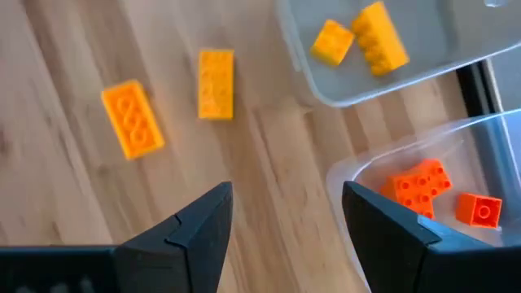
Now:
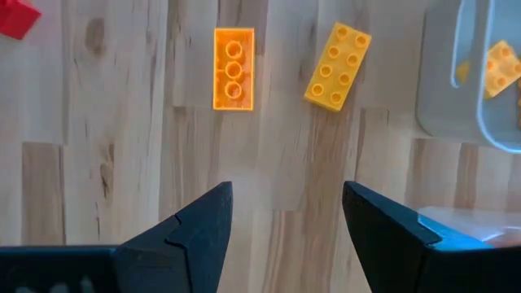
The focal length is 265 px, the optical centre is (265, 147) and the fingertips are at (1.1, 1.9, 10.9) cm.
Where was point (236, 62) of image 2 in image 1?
[131, 112]
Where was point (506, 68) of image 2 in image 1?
[340, 38]
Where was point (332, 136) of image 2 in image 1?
[238, 139]
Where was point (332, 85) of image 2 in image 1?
[217, 100]
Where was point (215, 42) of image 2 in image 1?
[106, 104]
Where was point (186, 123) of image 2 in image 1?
[112, 179]
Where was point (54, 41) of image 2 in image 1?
out of view
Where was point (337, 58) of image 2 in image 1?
[211, 77]
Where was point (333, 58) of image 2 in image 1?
[208, 79]
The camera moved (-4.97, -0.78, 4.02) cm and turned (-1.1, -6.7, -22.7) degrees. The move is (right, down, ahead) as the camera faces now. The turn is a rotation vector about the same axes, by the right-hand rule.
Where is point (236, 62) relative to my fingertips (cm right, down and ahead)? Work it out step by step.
Match in image 1: (131, 112)
Lens distortion: small
With the camera's turn undone = (131, 112) rotated by (1.1, 6.7, 22.7) degrees = (190, 68)
Disparity in x = 190 - 236 = -46 px
Pixels from centre = 190 - 265 = -75 px
Depth = (focal length · move right - pixels from centre · move ahead) / disparity = (265 · (-4.97) - (-75) · 4.02) / (-46) = (-1317.05 - (-301.5)) / (-46) = -1015.55 / (-46) = 22.1 cm
Right of the camera = (x - centre x) · depth / focal length = (236 - 265) · 22.1 / 265 = -2.4 cm
Down from the camera = (y - centre y) · depth / focal length = (62 - 147) · 22.1 / 265 = -7.1 cm
Offset = (right, down, depth) - fingertips = (-2.4, -7.1, 22.1) - (1.1, 1.9, 10.9) = (-3.5, -9.0, 11.2) cm
Between the fingers? no
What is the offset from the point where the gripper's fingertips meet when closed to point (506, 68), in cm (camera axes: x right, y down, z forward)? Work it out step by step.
Match in image 1: (340, 38)
Lens distortion: small
With the camera's turn undone = (340, 38) rotated by (1.1, 6.7, 22.7) degrees = (415, 72)
Disparity in x = 415 - 506 = -91 px
Pixels from centre = 415 - 265 = 150 px
Depth = (focal length · move right - pixels from centre · move ahead) / disparity = (265 · (-4.97) - 150 · 4.02) / (-91) = (-1317.05 - 603) / (-91) = -1920.05 / (-91) = 21.1 cm
Right of the camera ≈ 19.5 cm
Down from the camera ≈ -6.4 cm
Offset = (right, down, depth) - fingertips = (19.5, -6.4, 21.1) - (1.1, 1.9, 10.9) = (18.4, -8.3, 10.2) cm
Between the fingers? no
